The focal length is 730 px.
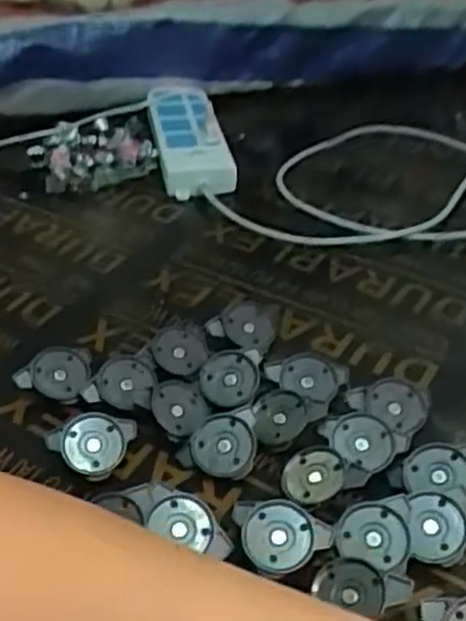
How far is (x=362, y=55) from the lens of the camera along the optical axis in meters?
1.023

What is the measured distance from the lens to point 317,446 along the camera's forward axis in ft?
1.624

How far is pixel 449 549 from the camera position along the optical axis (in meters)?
0.442

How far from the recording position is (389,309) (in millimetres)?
660

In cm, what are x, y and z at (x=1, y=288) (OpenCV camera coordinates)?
(-21.8, -2.1, 67.2)

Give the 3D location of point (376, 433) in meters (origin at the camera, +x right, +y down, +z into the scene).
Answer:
(0.098, 0.085, 0.505)

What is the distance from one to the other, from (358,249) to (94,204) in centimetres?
28.6

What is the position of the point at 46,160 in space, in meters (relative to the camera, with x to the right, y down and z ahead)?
(-0.213, -0.170, 0.828)

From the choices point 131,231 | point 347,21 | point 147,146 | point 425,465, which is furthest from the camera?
point 347,21

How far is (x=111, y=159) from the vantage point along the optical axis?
2.711 ft

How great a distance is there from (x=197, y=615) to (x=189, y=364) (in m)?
0.313

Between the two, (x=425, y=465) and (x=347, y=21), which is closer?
(x=425, y=465)

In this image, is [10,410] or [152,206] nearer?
[10,410]

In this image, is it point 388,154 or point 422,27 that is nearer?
point 388,154

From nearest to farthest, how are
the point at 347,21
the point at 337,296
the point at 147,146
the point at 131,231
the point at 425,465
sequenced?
the point at 425,465 → the point at 337,296 → the point at 131,231 → the point at 147,146 → the point at 347,21

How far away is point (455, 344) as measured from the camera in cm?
62.1

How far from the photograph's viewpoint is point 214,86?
99.0 centimetres

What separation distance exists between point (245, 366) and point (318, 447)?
0.086 meters

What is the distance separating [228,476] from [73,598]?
0.234 metres

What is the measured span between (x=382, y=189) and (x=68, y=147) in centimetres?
35.8

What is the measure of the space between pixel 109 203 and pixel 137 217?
41mm

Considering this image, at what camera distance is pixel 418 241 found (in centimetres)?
73.7

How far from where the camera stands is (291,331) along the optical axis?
62.2cm
